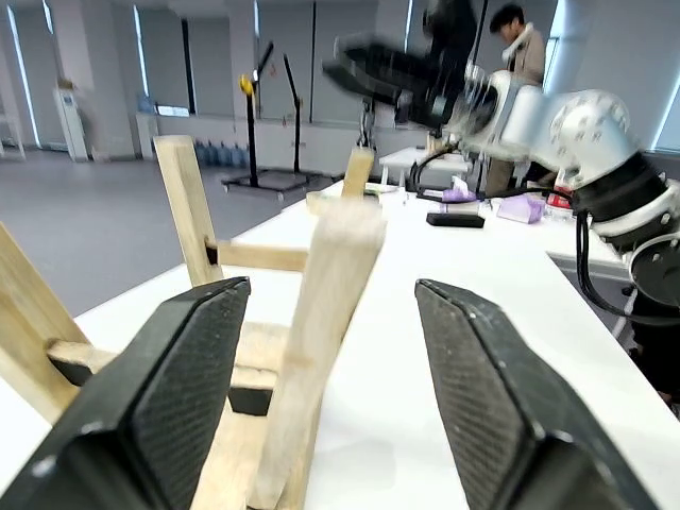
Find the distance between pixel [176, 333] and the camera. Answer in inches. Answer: roughly 2.5 in
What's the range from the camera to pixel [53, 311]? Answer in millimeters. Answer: roughly 171 mm
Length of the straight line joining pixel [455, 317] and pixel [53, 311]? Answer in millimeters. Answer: roughly 204 mm
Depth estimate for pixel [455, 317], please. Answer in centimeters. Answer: roughly 7.3 cm
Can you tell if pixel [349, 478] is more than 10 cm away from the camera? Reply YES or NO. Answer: YES
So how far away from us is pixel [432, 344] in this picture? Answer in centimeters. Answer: roughly 9.0 cm
